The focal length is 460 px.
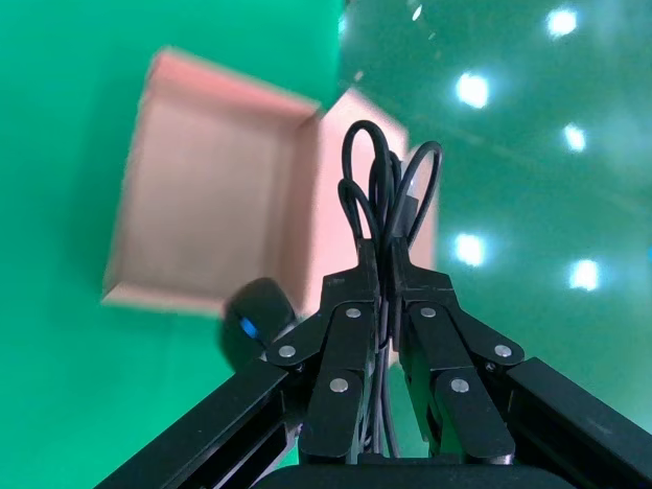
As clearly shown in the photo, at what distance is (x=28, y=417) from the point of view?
382mm

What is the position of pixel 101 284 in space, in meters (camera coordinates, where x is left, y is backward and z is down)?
(0.202, -0.425, 0.037)

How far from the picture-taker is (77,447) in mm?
394

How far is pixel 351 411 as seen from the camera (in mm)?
83

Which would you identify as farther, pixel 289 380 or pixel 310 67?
pixel 310 67

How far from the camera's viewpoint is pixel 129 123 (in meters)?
0.462

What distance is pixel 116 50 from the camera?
0.469 meters

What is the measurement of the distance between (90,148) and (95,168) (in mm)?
19

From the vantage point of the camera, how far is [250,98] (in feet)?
1.562

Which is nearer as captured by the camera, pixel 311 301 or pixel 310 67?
pixel 311 301

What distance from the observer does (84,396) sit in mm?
403

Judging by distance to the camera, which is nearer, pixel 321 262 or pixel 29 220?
pixel 29 220

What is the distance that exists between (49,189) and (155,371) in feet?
0.618

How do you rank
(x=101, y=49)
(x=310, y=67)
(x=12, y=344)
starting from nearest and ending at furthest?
(x=12, y=344) < (x=101, y=49) < (x=310, y=67)

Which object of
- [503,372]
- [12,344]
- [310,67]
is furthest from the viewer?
[310,67]

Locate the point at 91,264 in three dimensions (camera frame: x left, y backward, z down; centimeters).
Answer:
(21.1, -42.4, 1.9)

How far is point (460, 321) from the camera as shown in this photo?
111 mm

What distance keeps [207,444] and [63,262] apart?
39.6cm

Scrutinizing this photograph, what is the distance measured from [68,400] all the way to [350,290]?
37.1 centimetres

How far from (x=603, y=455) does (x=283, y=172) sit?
485 millimetres

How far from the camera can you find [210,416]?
84 millimetres

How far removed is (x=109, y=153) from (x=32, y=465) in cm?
27.6

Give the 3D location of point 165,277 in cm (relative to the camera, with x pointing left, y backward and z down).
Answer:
(15.4, -45.1, 3.2)
